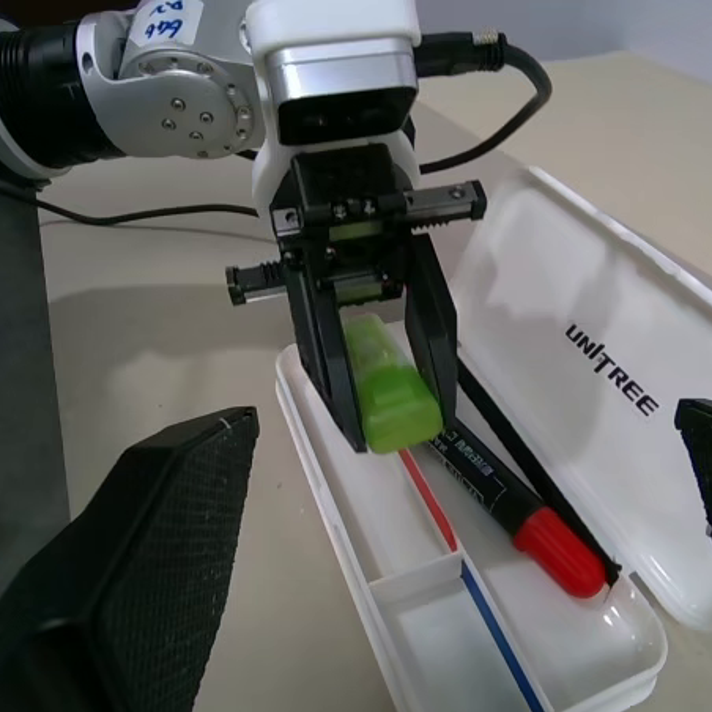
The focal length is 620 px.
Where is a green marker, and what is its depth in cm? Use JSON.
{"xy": [388, 394], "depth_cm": 19.5}
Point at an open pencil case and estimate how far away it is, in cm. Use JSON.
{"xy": [553, 695], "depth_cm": 19.7}
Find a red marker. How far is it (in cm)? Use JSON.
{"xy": [531, 530], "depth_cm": 22.4}
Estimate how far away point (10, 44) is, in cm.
24.6
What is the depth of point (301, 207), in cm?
19.7
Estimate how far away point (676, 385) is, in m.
0.22
